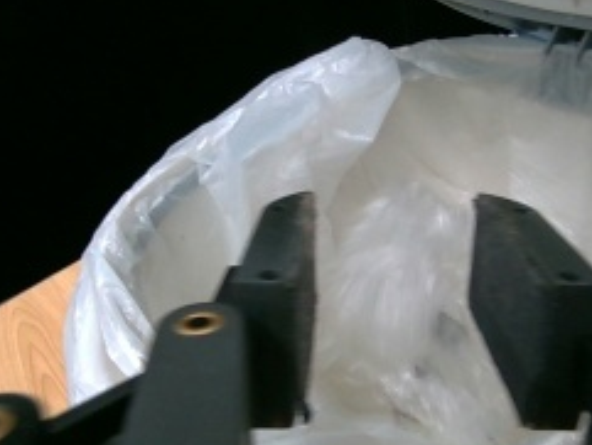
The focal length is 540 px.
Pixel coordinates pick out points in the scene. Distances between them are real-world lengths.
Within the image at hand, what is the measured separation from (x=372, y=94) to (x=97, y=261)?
0.131 metres

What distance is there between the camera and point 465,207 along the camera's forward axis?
282mm

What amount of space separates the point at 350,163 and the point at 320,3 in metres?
0.849

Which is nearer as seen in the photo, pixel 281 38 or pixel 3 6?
pixel 3 6

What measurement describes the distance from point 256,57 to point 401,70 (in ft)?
2.487

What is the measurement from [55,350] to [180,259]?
351 mm

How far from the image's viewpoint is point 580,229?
23.5 centimetres

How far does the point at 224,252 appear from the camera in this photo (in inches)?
9.11

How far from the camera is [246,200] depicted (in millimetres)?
225

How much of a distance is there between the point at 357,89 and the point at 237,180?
6.6cm

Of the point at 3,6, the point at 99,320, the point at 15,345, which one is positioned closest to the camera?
the point at 99,320

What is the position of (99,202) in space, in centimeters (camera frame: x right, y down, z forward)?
(-32.8, -3.3, 93.5)

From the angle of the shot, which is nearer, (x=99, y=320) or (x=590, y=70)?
(x=99, y=320)

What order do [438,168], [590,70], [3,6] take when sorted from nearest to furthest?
[590,70]
[438,168]
[3,6]

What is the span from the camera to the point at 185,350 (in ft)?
0.225

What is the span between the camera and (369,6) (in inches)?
40.88

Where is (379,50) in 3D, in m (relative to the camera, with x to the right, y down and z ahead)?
(0.039, -0.081, 0.248)

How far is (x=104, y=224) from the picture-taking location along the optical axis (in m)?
0.203

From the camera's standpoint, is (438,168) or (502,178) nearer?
(502,178)

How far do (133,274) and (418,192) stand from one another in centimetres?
16.0

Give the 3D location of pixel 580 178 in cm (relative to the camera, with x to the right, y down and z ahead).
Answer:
(12.7, -2.0, 22.6)

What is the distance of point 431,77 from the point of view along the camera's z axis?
25.4 cm

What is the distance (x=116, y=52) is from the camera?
851 millimetres
